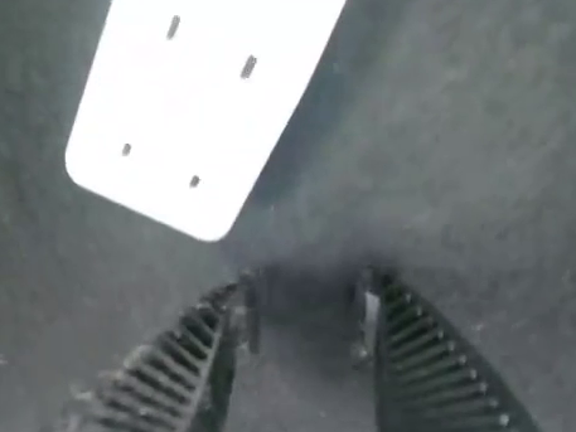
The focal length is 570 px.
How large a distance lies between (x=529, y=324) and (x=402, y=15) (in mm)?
76

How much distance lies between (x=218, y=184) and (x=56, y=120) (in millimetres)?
37

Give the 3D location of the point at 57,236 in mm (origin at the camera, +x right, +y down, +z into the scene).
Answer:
(-50, 4, 124)

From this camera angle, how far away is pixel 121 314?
0.133 meters

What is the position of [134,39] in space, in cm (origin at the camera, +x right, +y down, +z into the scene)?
(-2.5, -2.8, 9.2)

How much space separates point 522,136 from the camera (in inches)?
4.37

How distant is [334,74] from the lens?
0.107 meters

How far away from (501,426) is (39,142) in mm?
98

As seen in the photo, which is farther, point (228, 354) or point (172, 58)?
point (228, 354)

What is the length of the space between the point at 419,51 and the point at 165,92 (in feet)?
0.152

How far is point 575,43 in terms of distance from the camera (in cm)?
10.3

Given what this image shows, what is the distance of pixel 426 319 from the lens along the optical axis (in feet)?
0.357

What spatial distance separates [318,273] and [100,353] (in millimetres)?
56

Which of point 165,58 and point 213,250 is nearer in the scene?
point 165,58

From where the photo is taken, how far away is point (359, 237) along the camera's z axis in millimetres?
122

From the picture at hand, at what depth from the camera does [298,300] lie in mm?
130

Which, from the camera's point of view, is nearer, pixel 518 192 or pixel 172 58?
pixel 172 58

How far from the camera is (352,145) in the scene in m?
0.113

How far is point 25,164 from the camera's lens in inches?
4.59

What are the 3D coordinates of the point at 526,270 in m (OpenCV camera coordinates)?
(0.052, 0.012, 0.125)
